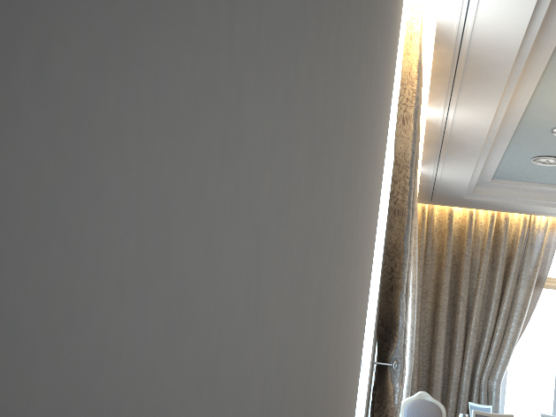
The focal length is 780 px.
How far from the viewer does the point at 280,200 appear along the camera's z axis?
1.27m

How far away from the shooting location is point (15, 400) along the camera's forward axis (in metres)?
0.46

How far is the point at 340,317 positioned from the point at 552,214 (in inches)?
393

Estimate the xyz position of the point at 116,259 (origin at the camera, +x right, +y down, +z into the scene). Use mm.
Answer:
(-121, 38, 597)

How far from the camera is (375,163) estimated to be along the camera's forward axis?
3.73 m

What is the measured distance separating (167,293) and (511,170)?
10.6m

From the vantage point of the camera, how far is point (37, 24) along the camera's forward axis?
0.45 m

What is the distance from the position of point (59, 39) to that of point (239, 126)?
48 centimetres

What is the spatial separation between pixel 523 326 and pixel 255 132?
11.7 meters

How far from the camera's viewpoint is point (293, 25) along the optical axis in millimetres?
1219

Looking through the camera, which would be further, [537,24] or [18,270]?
[537,24]

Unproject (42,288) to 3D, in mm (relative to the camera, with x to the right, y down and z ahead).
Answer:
(-142, 49, 484)

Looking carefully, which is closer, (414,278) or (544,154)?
(544,154)

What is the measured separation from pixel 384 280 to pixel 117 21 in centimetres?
571

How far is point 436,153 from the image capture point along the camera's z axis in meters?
9.46

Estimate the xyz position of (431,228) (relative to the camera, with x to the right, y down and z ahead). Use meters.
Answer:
(2.46, 0.32, 12.41)

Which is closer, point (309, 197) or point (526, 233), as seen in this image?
point (309, 197)

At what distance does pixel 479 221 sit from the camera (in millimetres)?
12382

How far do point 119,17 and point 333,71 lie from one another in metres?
1.25

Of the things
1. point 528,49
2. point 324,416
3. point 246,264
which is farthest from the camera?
point 528,49

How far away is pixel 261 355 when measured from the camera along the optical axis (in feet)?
4.07

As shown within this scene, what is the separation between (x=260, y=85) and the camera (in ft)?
3.38

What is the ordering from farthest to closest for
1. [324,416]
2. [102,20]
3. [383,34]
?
[383,34], [324,416], [102,20]
